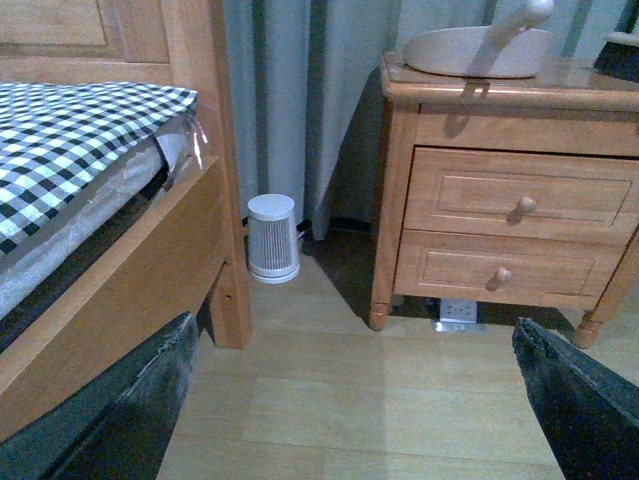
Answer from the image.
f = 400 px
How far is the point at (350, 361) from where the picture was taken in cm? 77.2
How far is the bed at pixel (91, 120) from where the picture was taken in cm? 36.0
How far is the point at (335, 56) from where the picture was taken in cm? 83.9
